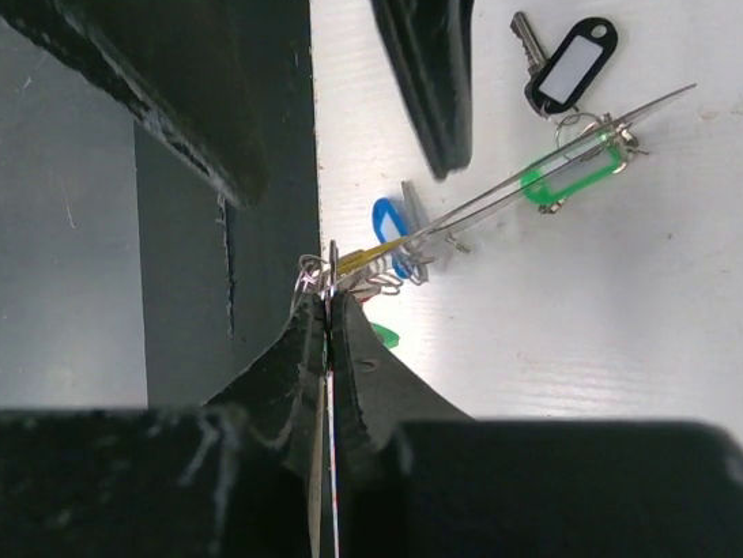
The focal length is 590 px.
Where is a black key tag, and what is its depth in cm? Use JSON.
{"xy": [555, 87], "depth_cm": 27.7}
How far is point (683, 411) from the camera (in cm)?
26.5
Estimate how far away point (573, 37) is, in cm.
27.2
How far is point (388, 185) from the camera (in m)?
0.313
